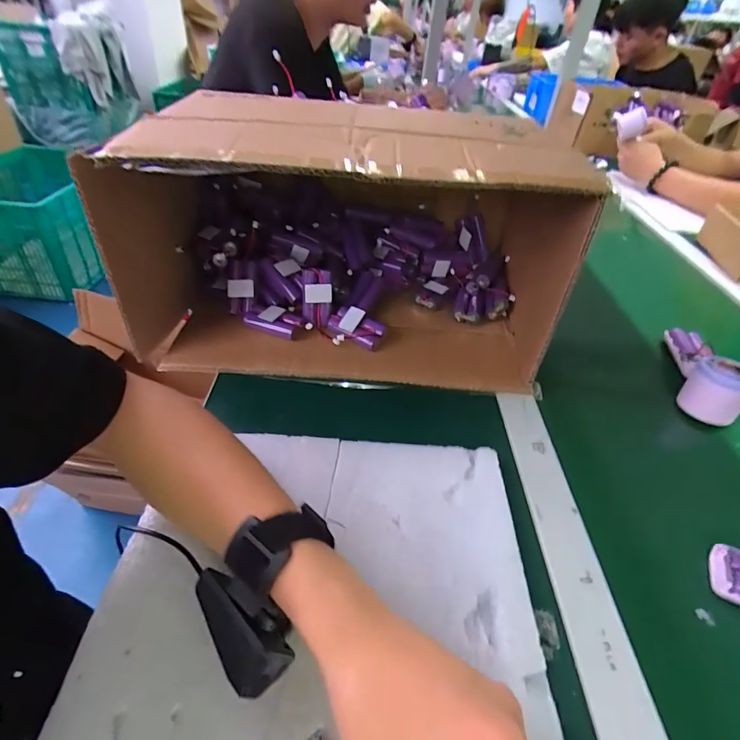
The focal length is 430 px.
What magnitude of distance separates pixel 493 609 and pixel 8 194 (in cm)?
231.2

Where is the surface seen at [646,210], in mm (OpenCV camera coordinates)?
(665, -384, 1042)

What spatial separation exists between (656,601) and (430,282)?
42.8cm

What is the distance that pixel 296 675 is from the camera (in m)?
0.253

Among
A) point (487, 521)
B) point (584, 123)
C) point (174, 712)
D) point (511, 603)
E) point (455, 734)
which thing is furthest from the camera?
point (584, 123)

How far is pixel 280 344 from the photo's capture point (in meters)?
0.488

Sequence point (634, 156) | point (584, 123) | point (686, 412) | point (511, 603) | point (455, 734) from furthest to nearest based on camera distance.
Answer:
point (584, 123) > point (634, 156) > point (686, 412) > point (511, 603) > point (455, 734)

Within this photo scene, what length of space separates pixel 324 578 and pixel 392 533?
4.53 inches

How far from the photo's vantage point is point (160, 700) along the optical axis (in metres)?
0.240

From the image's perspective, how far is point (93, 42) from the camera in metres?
2.050

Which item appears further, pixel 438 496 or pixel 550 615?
pixel 438 496

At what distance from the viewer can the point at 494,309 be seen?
55.3cm

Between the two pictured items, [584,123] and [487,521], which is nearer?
[487,521]

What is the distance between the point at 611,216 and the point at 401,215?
762mm

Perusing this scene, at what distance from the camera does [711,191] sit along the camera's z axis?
0.987 meters

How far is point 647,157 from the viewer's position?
1.108 m

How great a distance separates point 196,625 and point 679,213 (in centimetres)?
124.6

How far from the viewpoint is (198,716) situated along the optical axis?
23.6cm

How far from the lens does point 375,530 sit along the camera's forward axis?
1.066 ft

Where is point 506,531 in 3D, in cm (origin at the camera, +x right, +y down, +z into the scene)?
(10.7, 12.7, 33.9)

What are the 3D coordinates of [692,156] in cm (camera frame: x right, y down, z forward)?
(88.7, -58.6, 119.0)

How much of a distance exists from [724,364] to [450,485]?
344 mm

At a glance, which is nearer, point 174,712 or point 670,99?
point 174,712
